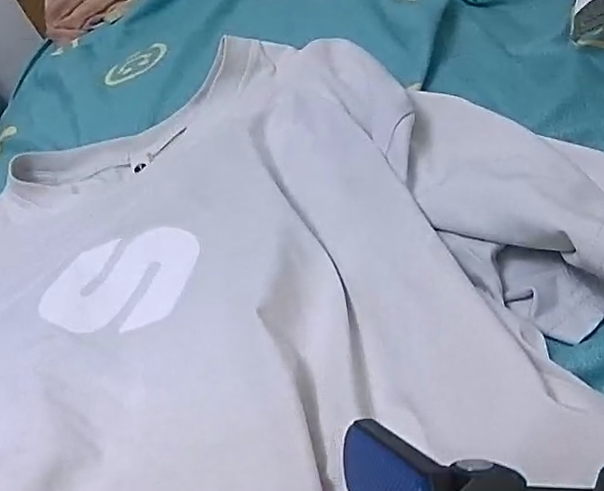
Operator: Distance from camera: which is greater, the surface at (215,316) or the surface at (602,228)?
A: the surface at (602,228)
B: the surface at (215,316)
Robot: B
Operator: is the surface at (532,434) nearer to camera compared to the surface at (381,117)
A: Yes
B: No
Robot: A
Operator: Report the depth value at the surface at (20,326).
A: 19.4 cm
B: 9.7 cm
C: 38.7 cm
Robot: C
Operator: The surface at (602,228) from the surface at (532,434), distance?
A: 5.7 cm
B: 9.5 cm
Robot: B
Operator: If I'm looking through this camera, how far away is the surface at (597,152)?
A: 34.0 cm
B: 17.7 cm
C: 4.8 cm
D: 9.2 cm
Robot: A
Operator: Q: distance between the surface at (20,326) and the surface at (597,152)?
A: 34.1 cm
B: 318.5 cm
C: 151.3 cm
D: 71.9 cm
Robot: A
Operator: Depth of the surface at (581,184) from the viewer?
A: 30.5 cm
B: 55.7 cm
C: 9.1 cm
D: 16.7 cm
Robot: A
